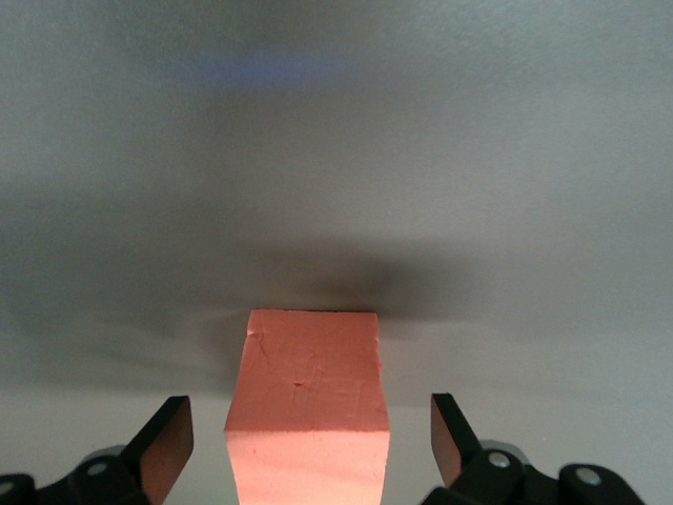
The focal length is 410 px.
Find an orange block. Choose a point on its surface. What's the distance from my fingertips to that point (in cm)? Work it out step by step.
Where the fingertips would meet: at (312, 402), depth ≈ 16.4 cm
Orange block: at (307, 430), depth ≈ 14.0 cm
Ahead = object depth − fingertip depth = 14.0 − 16.4 = -2.4 cm
Right of the fingertips ≈ 0.0 cm
Down from the fingertips ≈ 0.1 cm
Distance = √(ahead² + right² + down²) = √((-2.4)² + 0.0² + 0.1²) = 2.4 cm
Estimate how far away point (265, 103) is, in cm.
14.2
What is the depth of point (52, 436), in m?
0.262
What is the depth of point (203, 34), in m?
0.130
